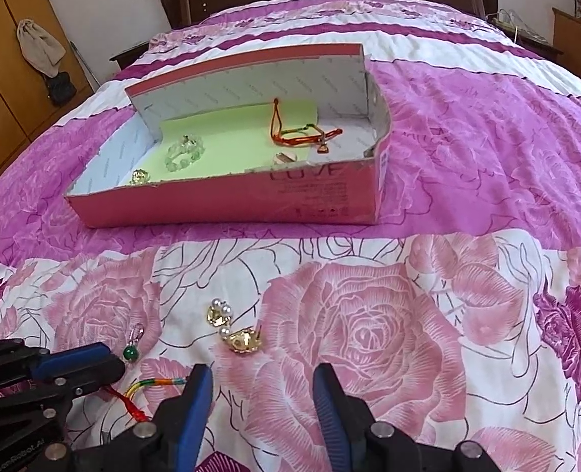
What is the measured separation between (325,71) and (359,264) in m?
0.200

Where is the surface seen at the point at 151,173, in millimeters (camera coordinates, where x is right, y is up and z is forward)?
(-148, 73, 308)

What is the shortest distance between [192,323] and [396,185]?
173 millimetres

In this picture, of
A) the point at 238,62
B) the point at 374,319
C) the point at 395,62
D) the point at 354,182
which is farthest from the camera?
the point at 395,62

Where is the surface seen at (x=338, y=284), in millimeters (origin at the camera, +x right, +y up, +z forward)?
(28, -27, 175)

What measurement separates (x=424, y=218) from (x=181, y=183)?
0.536 ft

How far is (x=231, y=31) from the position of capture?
3.333 ft

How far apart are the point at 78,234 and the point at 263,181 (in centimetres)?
21.0

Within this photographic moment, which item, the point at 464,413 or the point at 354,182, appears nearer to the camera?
the point at 464,413

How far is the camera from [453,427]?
4.07 inches

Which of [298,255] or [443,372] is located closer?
[443,372]

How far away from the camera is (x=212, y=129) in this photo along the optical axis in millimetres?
335

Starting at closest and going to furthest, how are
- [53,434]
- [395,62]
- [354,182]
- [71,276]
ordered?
[53,434] → [354,182] → [71,276] → [395,62]

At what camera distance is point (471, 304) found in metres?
0.148

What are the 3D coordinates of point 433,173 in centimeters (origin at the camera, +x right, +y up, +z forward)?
(11.3, 5.3, 22.5)

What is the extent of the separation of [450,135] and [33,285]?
418mm

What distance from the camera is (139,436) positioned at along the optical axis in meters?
0.061

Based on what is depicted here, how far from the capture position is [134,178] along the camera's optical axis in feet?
0.944

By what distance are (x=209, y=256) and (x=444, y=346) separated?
6.11 inches

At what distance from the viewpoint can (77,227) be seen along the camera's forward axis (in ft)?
0.882

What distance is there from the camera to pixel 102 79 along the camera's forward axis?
1923 millimetres

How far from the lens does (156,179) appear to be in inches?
11.54

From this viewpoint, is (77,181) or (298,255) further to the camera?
(77,181)
